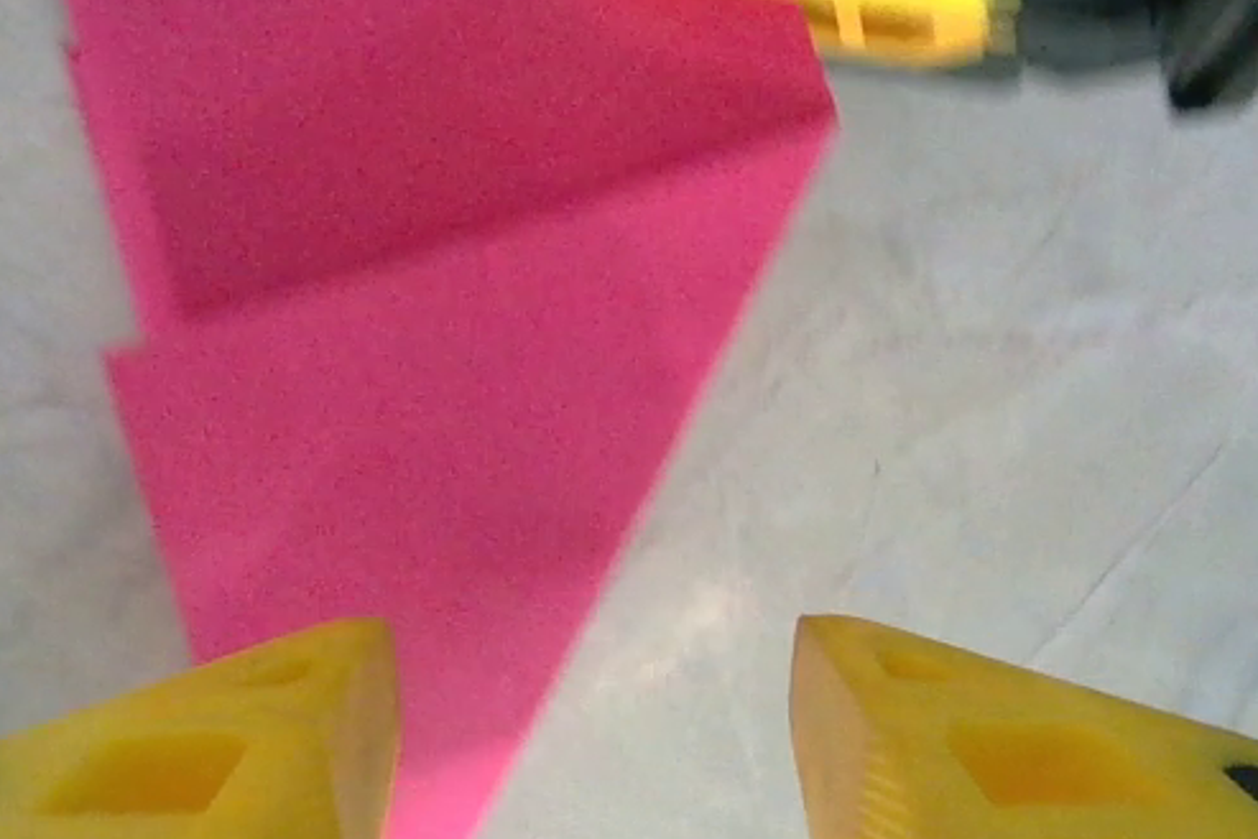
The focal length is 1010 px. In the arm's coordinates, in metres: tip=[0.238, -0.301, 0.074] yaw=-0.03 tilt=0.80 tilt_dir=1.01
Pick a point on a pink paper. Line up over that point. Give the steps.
Pink paper: at (450, 195)
Going straight down, the gripper lands at: (425, 623)
Error right in the image ≈ 0.000 m
Error up in the image ≈ 0.059 m
Image right, in the arm's axes = (cos(yaw), sin(yaw)) = (cos(-0.03), sin(-0.03)) = (1.000, -0.030)
Image up, in the arm's axes = (-sin(yaw), cos(yaw)) = (0.030, 1.000)
Move = error right · image right + error up · image up = 0.000 · (1.000, -0.030) + 0.059 · (0.030, 1.000) = (0.002, 0.059) m
Goal = tip + move = (0.238, -0.301) + (0.002, 0.059) = (0.240, -0.242) m
Length of the move = √(0.002² + 0.059²) = 0.059 m
Lined up before the move (within 0.02 m)? 0.059 ≥ 0.02, so no
